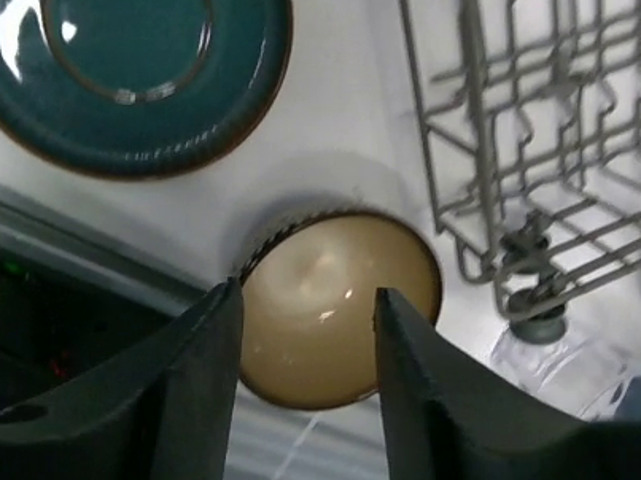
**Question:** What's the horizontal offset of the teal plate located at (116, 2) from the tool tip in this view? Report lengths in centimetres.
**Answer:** left 8.6 centimeters

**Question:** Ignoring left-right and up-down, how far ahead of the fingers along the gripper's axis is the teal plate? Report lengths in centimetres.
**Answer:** roughly 15.4 centimeters

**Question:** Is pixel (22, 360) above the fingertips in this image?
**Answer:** no

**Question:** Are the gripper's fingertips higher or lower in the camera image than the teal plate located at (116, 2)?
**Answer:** lower

